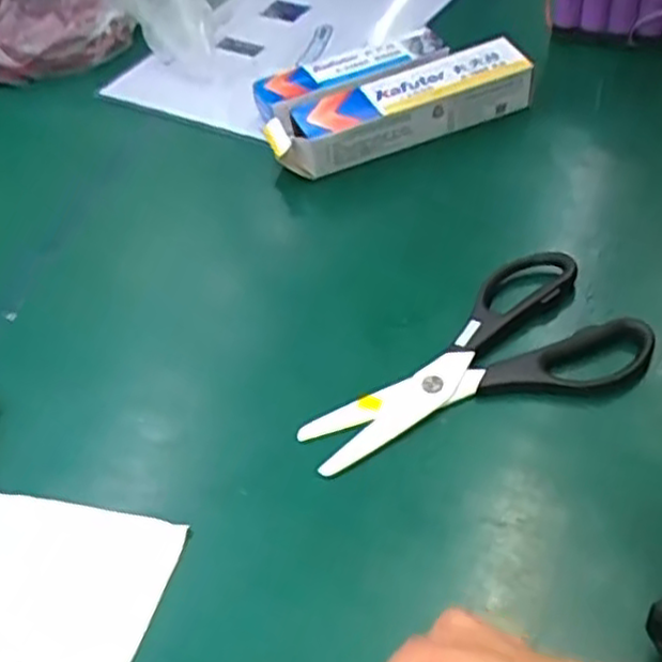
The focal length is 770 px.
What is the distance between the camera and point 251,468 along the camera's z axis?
15.62 inches

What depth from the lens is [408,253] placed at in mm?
490

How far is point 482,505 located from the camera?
357 millimetres

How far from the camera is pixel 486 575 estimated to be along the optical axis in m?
0.334

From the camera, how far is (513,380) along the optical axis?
1.301 feet

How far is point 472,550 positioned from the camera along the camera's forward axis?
343 mm

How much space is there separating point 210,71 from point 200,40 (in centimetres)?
2.7

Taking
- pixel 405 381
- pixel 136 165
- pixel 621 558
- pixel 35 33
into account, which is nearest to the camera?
pixel 621 558

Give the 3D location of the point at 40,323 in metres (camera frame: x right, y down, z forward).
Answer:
(-0.183, -0.004, 0.498)

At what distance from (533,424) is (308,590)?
0.139 metres

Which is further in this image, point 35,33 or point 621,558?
point 35,33

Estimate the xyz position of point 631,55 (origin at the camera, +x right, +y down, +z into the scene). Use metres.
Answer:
(0.241, -0.221, 0.620)

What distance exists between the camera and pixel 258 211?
0.560 metres

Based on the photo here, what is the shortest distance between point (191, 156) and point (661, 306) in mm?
366

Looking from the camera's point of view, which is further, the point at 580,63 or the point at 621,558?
the point at 580,63

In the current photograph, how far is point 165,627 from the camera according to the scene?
0.340m

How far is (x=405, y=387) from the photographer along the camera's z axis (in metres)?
0.408

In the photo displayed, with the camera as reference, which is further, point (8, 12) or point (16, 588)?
point (8, 12)

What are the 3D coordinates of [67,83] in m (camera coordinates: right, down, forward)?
(-0.229, -0.215, 0.699)

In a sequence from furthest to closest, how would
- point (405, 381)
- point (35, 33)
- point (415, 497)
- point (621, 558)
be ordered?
point (35, 33)
point (405, 381)
point (415, 497)
point (621, 558)

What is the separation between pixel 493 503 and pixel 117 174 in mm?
402

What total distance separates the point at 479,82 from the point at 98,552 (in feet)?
1.305

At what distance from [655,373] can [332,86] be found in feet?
1.023
